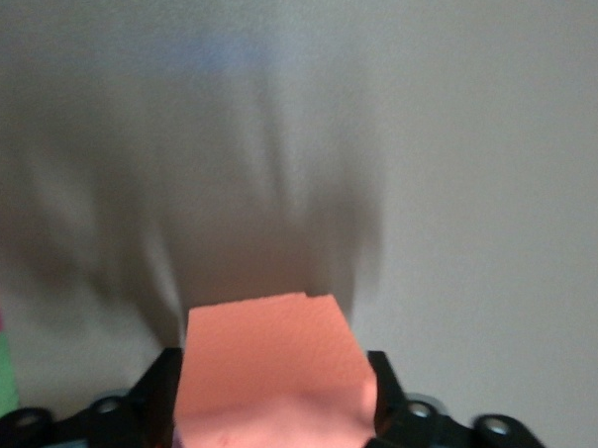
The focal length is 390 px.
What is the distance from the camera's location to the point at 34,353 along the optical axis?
0.491 ft

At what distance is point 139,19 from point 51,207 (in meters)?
0.071

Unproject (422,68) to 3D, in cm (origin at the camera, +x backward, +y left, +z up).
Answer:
(-14.4, -4.6, 5.8)

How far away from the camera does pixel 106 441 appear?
87 millimetres

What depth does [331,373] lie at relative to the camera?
0.117 metres

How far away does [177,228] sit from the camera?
14.5 cm

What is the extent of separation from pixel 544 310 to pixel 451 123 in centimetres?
11.0

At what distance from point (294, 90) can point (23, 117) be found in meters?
0.091

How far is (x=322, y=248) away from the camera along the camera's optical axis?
0.158 m

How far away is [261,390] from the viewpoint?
0.109 meters

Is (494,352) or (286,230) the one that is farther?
(494,352)

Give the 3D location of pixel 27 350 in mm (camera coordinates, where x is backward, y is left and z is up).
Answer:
(-149, 107, -50)

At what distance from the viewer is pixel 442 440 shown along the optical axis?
0.326 feet

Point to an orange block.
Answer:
[270,382]

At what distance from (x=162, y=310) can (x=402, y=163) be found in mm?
113

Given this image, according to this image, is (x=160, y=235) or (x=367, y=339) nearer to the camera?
(x=160, y=235)

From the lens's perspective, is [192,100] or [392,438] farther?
[192,100]

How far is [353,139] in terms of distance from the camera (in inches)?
5.80
